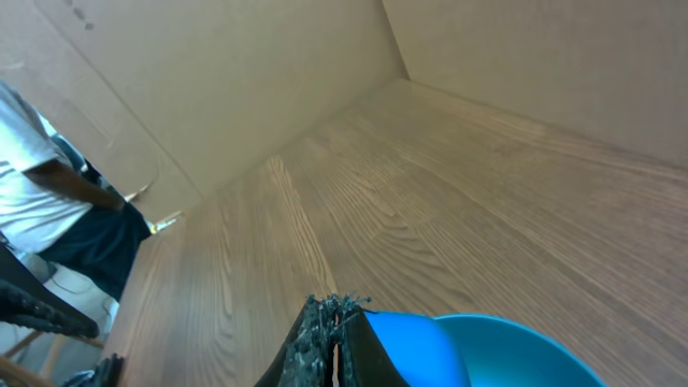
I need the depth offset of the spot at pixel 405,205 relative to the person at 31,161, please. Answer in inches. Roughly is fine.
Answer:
About -18 inches
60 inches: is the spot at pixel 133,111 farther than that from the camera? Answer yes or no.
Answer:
No
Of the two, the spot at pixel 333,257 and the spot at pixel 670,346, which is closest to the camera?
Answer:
The spot at pixel 670,346
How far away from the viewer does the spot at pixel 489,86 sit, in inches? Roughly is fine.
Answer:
About 23 inches
